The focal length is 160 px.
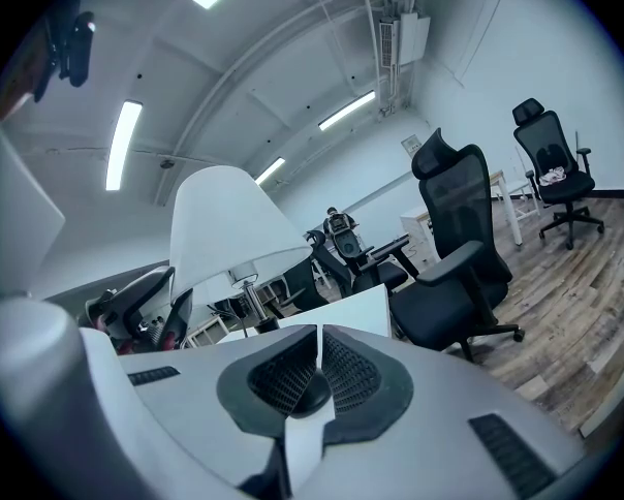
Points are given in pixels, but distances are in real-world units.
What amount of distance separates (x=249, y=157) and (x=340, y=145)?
230.3 centimetres

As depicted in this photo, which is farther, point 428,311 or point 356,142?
point 356,142

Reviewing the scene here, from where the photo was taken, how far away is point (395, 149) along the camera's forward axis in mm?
3124

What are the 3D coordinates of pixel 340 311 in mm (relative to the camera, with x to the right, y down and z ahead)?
(84, 185, 448)

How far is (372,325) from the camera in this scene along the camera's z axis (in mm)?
301

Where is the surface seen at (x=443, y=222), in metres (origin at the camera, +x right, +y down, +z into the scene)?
(0.720, -0.149, 0.690)

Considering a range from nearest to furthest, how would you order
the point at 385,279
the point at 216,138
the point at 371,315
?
the point at 371,315
the point at 385,279
the point at 216,138

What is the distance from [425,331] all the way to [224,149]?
3795 mm

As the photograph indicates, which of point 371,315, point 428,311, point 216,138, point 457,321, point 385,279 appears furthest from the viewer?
point 216,138

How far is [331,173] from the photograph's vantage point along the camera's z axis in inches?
151.76

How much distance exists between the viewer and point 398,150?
3101mm

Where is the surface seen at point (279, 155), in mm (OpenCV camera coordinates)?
(-759, -2150, 3221)

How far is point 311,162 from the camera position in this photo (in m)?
3.987

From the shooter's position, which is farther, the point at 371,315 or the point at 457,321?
the point at 457,321

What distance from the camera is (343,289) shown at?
51.58 inches

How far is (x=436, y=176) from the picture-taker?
65.5 centimetres

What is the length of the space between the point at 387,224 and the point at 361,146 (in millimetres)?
2118

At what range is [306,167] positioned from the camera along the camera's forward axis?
4080 millimetres

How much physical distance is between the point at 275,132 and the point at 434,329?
385.6cm

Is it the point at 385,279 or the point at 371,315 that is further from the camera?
the point at 385,279

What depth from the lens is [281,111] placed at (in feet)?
7.568

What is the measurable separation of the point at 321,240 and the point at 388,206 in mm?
2939

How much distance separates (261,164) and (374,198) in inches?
110.45
